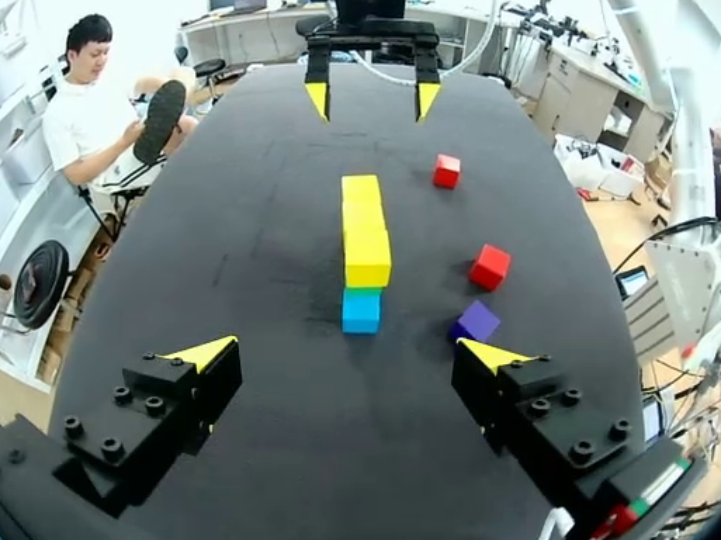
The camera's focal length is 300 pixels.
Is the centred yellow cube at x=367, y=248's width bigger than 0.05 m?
No.
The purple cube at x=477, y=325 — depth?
Approximately 0.225 m.
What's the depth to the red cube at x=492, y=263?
Approximately 0.264 m.
